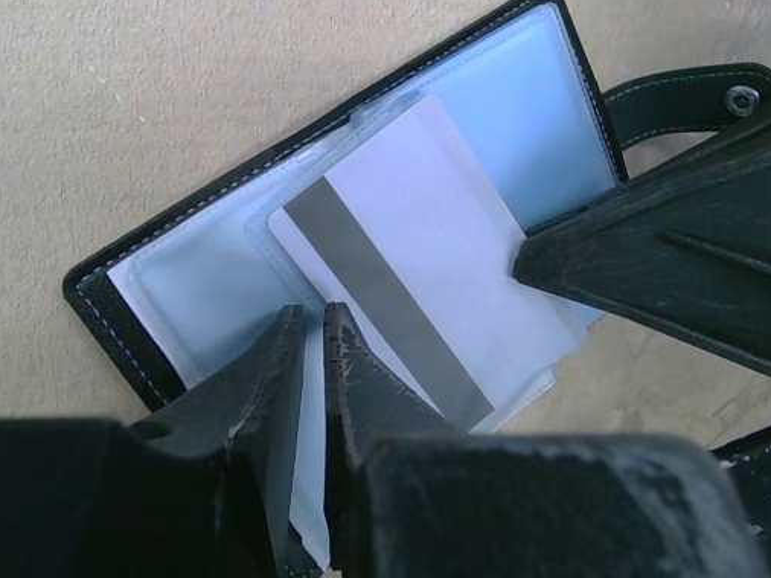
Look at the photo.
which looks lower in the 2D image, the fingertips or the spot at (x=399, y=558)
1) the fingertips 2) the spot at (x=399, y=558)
2
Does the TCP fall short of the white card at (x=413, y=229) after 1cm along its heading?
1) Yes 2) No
1
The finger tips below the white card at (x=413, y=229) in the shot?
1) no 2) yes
2
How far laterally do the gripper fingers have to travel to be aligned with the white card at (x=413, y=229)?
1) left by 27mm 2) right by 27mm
2
